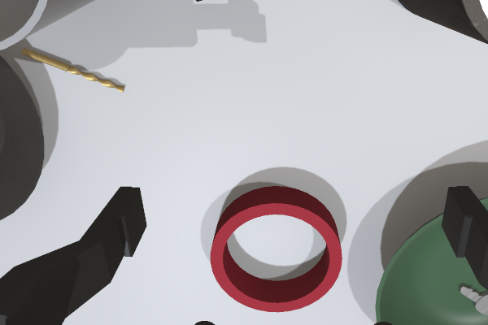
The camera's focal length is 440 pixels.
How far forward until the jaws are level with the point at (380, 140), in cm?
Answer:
15.4 centimetres.
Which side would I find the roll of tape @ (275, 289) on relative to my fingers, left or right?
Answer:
Left.
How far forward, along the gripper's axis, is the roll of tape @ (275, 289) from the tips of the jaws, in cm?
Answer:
13.2 centimetres.
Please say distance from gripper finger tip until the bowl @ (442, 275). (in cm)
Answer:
24.9 centimetres.
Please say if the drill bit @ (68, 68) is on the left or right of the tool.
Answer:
Left.
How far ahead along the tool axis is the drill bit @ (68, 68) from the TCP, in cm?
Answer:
15.2 centimetres.
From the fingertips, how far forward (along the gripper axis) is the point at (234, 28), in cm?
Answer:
15.9 centimetres.
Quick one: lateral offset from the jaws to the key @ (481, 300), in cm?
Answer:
Right: 15.1 centimetres.
